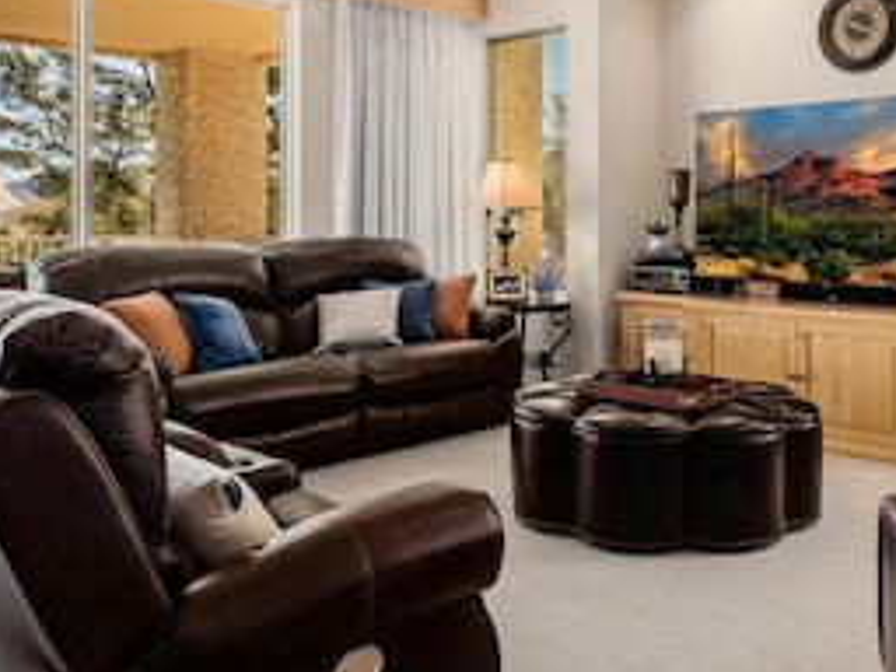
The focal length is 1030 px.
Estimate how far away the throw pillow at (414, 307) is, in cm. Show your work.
Edge pixels: (417, 279), (416, 344)
True span ~ 33.9 cm
Apparent span = sqrt((417 - 416)**2 + (344 - 279)**2) = 65 px
Depth = focal length * true span / apparent span = 1030 * 33.9 / 65 = 537.2 cm
